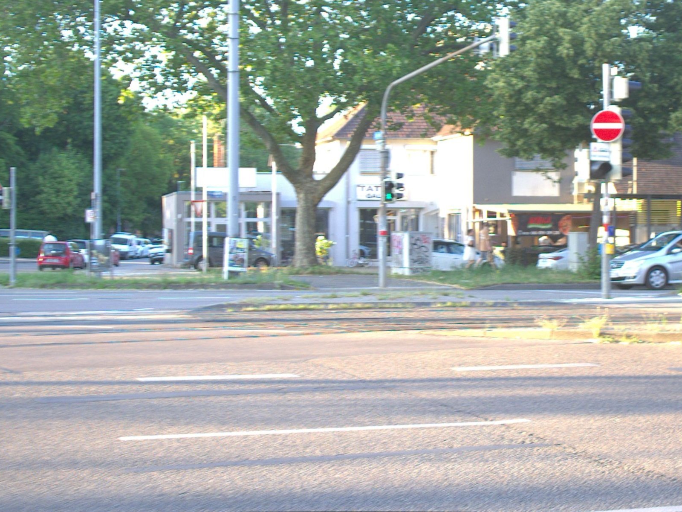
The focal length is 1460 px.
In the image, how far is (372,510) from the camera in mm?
6841

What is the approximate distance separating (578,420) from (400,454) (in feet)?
6.10

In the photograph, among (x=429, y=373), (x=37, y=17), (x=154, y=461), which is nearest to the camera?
(x=154, y=461)

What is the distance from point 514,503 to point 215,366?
5.59m

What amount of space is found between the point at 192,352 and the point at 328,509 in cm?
669

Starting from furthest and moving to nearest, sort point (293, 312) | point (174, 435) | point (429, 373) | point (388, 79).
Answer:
point (388, 79), point (293, 312), point (429, 373), point (174, 435)

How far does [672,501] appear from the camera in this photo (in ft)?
23.8

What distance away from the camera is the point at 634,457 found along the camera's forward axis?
8366 mm

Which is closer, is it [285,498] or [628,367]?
[285,498]

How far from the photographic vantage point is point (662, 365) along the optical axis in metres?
12.9

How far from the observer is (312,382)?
11363mm

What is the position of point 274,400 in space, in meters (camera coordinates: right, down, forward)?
(-0.47, 1.01, 10.30)

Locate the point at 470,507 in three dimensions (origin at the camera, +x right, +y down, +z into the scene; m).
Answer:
(0.62, 1.19, 6.96)

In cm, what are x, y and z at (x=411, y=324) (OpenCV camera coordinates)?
(79, 76, 1641)

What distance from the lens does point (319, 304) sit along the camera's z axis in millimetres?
20215

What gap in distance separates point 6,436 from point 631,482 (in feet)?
12.1

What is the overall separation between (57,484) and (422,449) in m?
2.22

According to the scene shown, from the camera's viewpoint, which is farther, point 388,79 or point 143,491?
point 388,79

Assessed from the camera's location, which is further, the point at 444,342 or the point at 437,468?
the point at 444,342

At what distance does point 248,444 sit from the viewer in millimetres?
8514

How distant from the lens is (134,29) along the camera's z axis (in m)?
49.9

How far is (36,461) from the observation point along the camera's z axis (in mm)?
7921

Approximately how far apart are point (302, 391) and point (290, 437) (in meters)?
1.94
